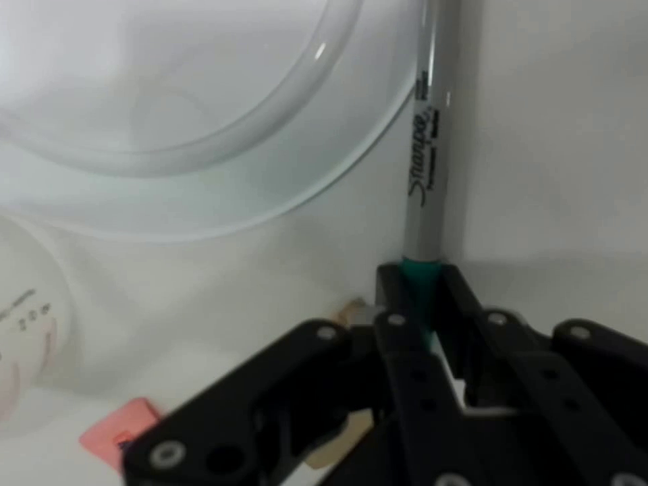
> Where along the depth axis is the spot at pixel (364,272), counting from the camera?
175 millimetres.
> How far is it from the marker at pixel (427,169) over to the spot at pixel (634,208)?
74 millimetres.
> what is distance of the spot at pixel (102,415) to the camera
199 millimetres.
> Find the distance between the spot at pixel (634,208) and the camera.
165 millimetres.
> Ranking the spot at pixel (312,262) and the spot at pixel (163,32) by distance from the camera, which comes out farther?
The spot at pixel (312,262).
> The spot at pixel (312,200) is how far from the camera?
166 millimetres.
> camera to the marker at pixel (427,169) distance pls
152 millimetres.
